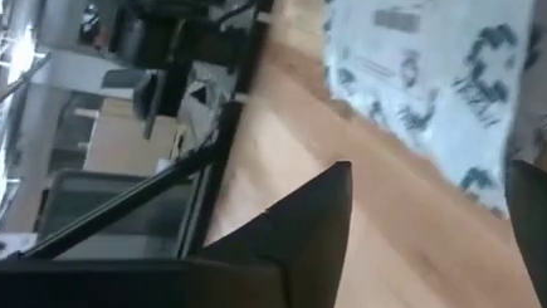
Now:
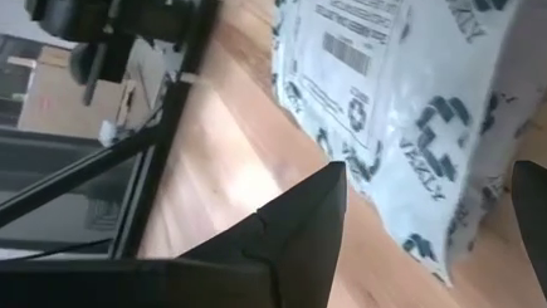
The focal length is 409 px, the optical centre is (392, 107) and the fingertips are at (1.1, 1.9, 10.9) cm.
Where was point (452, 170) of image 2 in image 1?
[504, 92]
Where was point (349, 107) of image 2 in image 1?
[401, 67]
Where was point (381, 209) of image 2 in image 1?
[439, 153]
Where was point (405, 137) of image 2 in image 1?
[457, 76]
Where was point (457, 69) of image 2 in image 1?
out of view
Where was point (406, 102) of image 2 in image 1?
[456, 44]
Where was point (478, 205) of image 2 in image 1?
[530, 143]
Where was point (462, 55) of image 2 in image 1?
out of view
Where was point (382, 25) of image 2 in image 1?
out of view
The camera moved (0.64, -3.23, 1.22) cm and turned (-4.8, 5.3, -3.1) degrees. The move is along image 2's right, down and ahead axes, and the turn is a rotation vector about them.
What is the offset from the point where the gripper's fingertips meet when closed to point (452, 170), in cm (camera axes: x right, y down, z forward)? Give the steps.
In image 1: (504, 92)
Lens distortion: small
Without the rotation = (504, 92) rotated by (4.8, -5.3, 3.1) degrees = (466, 63)
Shift in y = 63 - 170 = -107 px
Pixels from centre = 63 - 107 = -44 px
Depth = (focal length × move down - pixels from centre × move ahead) / shift = (409 × (-3.23) - (-44) × 1.22) / (-107) = (-1321.07 - (-53.68)) / (-107) = -1267.39 / (-107) = 11.8 cm
Right of the camera = (x - centre x) × depth / focal length = (452 - 392) × 11.8 / 409 = 1.7 cm
Down from the camera = (y - centre y) × depth / focal length = (170 - 107) × 11.8 / 409 = 1.8 cm
From the fingertips = (right, down, depth) - fingertips = (1.7, 1.8, 11.8) - (1.1, 1.9, 10.9) = (0.6, -0.1, 0.9) cm
Between the fingers? maybe
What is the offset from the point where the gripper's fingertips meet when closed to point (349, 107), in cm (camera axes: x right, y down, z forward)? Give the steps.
In image 1: (401, 67)
Lens distortion: small
Without the rotation = (401, 67) rotated by (4.8, -5.3, 3.1) degrees = (366, 31)
Shift in y = 31 - 107 = -76 px
Pixels from centre = 31 - 107 = -76 px
Depth = (focal length × move down - pixels from centre × move ahead) / shift = (409 × (-3.23) - (-76) × 1.22) / (-76) = (-1321.07 - (-92.72)) / (-76) = -1228.35 / (-76) = 16.2 cm
Right of the camera = (x - centre x) × depth / focal length = (349 - 392) × 16.2 / 409 = -1.7 cm
Down from the camera = (y - centre y) × depth / focal length = (107 - 107) × 16.2 / 409 = 0.0 cm
From the fingertips = (right, down, depth) - fingertips = (-1.7, 0.0, 16.2) - (1.1, 1.9, 10.9) = (-2.8, -1.9, 5.3) cm
Between the fingers? no
